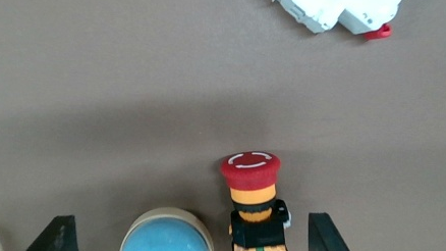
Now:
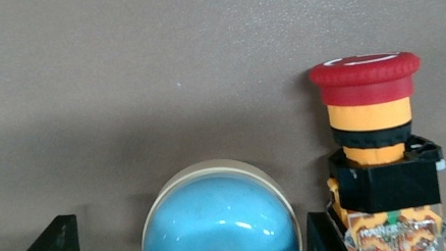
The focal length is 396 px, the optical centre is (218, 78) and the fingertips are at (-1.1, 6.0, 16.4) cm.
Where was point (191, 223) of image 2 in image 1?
[148, 247]
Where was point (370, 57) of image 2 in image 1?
[255, 159]
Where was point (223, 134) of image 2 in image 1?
[171, 192]
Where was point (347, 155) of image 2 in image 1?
[239, 213]
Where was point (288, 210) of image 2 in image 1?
[202, 243]
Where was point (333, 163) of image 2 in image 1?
[231, 217]
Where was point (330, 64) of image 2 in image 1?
[233, 162]
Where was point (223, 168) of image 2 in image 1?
[169, 215]
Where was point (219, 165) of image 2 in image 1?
[167, 213]
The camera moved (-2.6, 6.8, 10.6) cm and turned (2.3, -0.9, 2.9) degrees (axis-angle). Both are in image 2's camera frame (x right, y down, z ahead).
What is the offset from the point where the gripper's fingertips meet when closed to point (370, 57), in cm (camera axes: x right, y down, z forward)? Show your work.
Match in image 1: (255, 159)
Lens distortion: small
Without the rotation = (255, 159) rotated by (-2.3, 0.9, -2.9) degrees = (266, 174)
Parallax in y = 174 − 57 = 117 px
Pixels from centre = 174 − 78 = 96 px
Depth = (focal length × move down − pixels from centre × move ahead) ÷ parallax = (396 × 6.8 − 96 × 10.6) ÷ 117 = (2692.8 − 1017.6) ÷ 117 = 1675.2 ÷ 117 = 14.3 cm
Right of the camera = (x − centre x) × depth ÷ focal length = (370 − 218) × 14.3 ÷ 396 = 5.5 cm
Down from the camera = (y − centre y) × depth ÷ focal length = (57 − 78) × 14.3 ÷ 396 = -0.8 cm
From the fingertips = (right, down, depth) − fingertips = (5.5, -0.8, 14.3) − (-1.1, 6.0, 16.4) = (6.6, -6.8, -2.1) cm
Between the fingers? no
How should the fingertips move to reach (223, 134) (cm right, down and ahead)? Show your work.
Match in image 1: (171, 192)
Lens distortion: small
Without the rotation = (171, 192) rotated by (-2.3, 0.9, -2.9) degrees = (183, 211)
Parallax in y = 211 − 134 = 77 px
Pixels from centre = 211 − 78 = 133 px
Depth = (focal length × move down − pixels from centre × move ahead) ÷ parallax = (396 × 6.8 − 133 × 10.6) ÷ 77 = (2692.8 − 1409.8) ÷ 77 = 1283 ÷ 77 = 16.7 cm
Right of the camera = (x − centre x) × depth ÷ focal length = (223 − 218) × 16.7 ÷ 396 = 0.2 cm
Down from the camera = (y − centre y) × depth ÷ focal length = (134 − 78) × 16.7 ÷ 396 = 2.4 cm
From the fingertips = (right, down, depth) − fingertips = (0.2, 2.4, 16.7) − (-1.1, 6.0, 16.4) = (1.3, -3.6, 0.3) cm
Between the fingers? no
